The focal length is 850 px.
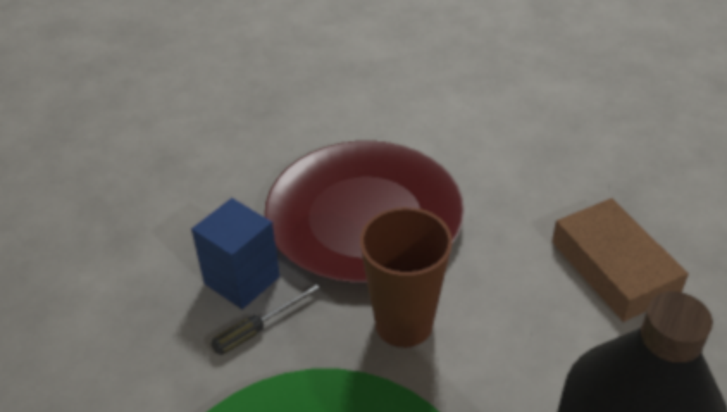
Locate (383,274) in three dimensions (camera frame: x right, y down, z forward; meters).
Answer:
(0.016, 0.055, 0.686)

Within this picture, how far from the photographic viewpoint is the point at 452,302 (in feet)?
2.624

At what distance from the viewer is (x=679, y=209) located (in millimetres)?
879

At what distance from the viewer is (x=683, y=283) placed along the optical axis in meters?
0.784

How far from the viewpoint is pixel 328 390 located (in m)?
0.721

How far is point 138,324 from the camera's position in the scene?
0.790 metres

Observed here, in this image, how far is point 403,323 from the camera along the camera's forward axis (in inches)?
28.85

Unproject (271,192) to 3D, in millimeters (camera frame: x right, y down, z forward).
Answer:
(-94, -14, 884)

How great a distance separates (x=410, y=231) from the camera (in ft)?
2.439

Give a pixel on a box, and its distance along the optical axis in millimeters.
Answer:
(617, 257), 791 millimeters

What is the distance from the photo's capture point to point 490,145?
0.956 m
